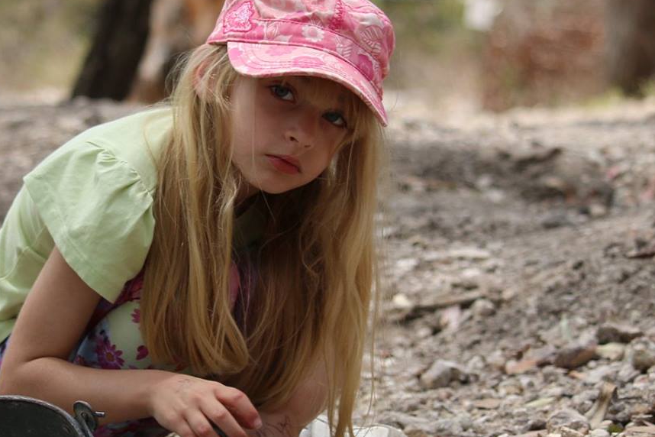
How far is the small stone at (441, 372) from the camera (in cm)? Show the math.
Edges: (418, 381), (469, 375)
Physical span: about 13.2 cm
Span in the image = sqrt((469 - 418)^2 + (381 - 375)^2) = 51 px
Focal length: about 1480 px
Depth = focal length * physical span / span in the image = 1480 * 13.2 / 51 = 383.1 cm
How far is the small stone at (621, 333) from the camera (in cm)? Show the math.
Edges: (595, 334), (641, 332)
Physical span: about 11.7 cm
Span in the image = sqrt((641 - 595)^2 + (334 - 332)^2) = 46 px
Depth = focal length * physical span / span in the image = 1480 * 11.7 / 46 = 376.4 cm
